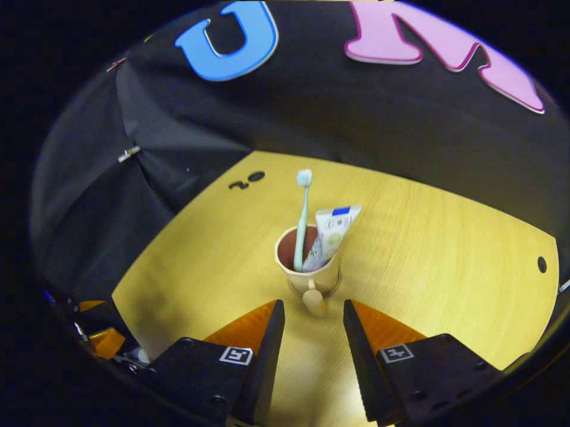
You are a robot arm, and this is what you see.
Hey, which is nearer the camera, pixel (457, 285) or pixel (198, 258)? pixel (457, 285)
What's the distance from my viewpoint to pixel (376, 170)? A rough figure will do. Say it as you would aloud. four hundred forty-six millimetres
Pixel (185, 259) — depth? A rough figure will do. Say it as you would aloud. three hundred ninety-seven millimetres
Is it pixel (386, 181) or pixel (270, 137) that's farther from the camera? pixel (270, 137)
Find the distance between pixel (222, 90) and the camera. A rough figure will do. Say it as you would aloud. four hundred one millimetres
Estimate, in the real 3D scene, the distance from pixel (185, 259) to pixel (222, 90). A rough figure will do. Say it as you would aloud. five hundred three millimetres
